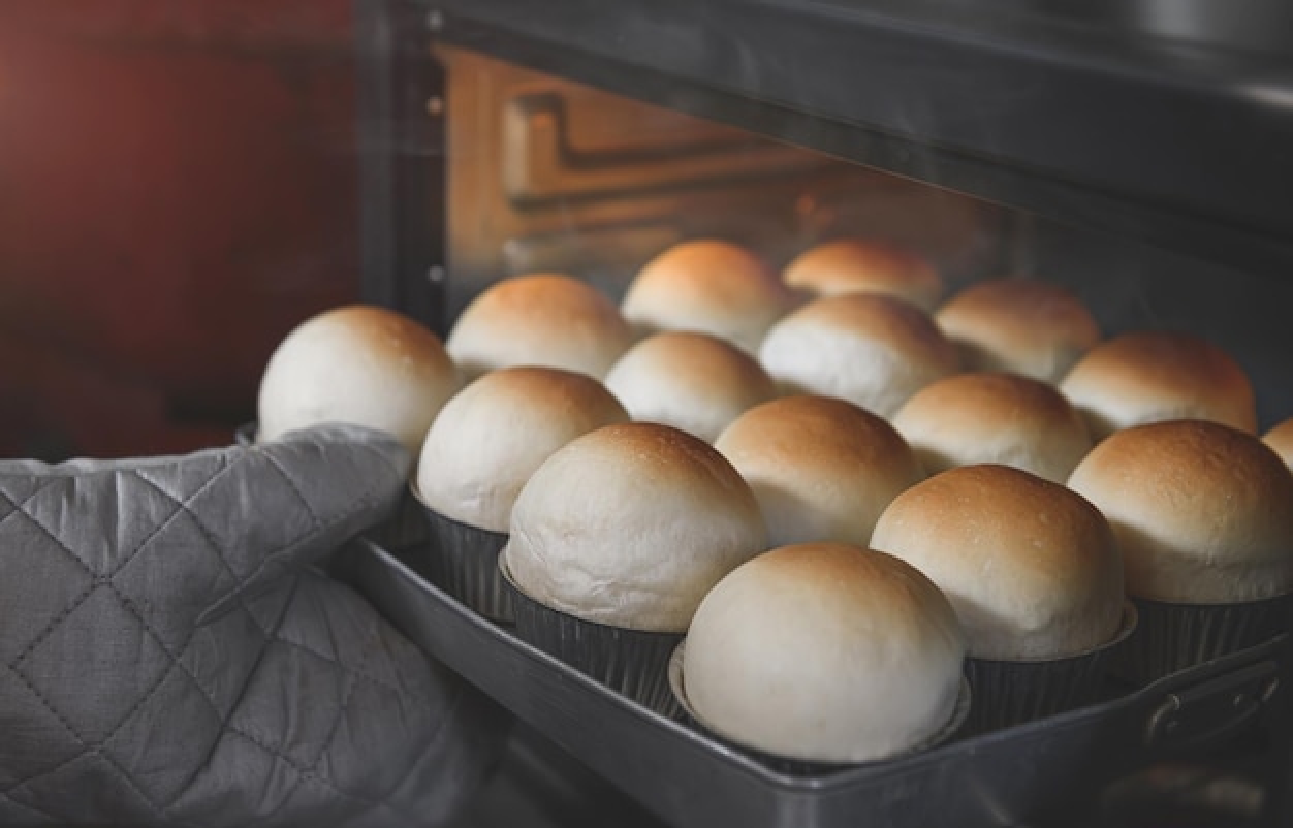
the baking pan cup at (796, 762) len ... 69 mm
breadth of the pale white bread roll at (825, 655) ... 68 mm
depth at the tray handle at (1213, 707) ... 657 mm
